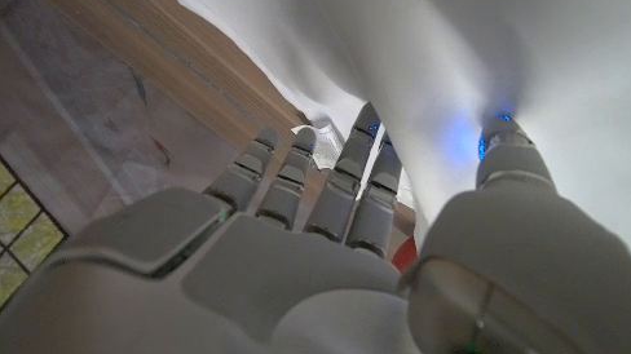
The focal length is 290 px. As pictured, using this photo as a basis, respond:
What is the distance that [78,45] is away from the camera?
0.527 m

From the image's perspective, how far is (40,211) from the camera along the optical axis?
493mm

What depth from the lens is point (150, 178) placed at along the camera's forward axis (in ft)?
1.773

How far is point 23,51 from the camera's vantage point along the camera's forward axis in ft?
1.656

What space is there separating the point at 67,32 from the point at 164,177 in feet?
0.919

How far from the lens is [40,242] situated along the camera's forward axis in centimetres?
49.1

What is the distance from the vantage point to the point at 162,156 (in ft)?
1.803

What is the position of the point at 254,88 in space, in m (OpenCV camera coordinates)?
(-0.059, -0.080, 0.280)

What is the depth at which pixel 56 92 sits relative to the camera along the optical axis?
1.687 feet

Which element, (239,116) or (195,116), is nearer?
(239,116)

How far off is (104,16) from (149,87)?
0.181 m

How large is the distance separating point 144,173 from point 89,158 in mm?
83

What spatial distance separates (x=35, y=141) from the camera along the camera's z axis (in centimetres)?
49.9

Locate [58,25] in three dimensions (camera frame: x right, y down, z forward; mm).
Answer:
(-440, -243, 519)

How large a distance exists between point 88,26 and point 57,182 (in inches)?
9.44

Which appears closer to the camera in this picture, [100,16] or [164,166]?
[100,16]

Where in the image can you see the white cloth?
(537,27)
